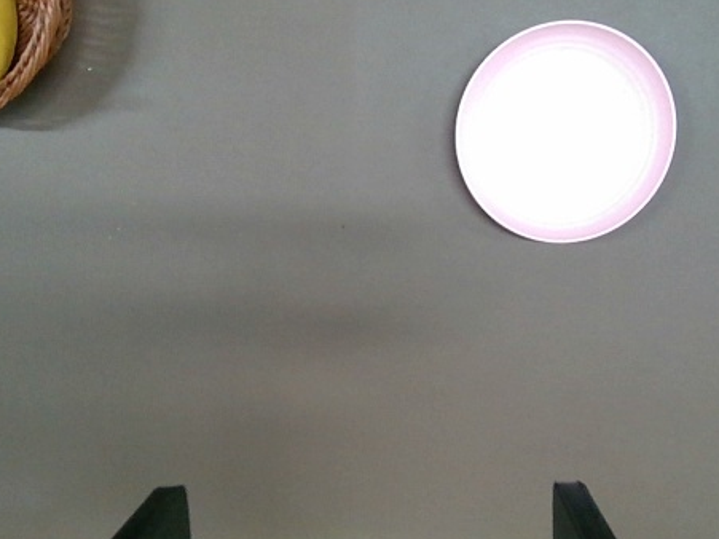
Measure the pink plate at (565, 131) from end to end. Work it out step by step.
Actual size: about 19.6 cm
Endpoints: (565, 21), (565, 241)
Size in the image = 241 - 21 = 220 px
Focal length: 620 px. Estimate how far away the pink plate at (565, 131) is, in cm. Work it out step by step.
Depth = focal length * actual size / size in the image = 620 * 19.6 / 220 = 55.2 cm
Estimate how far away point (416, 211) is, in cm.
60.0
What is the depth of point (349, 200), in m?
0.60
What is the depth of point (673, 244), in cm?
58.9
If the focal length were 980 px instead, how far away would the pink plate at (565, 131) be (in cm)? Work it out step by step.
Depth = focal length * actual size / size in the image = 980 * 19.6 / 220 = 87.3 cm
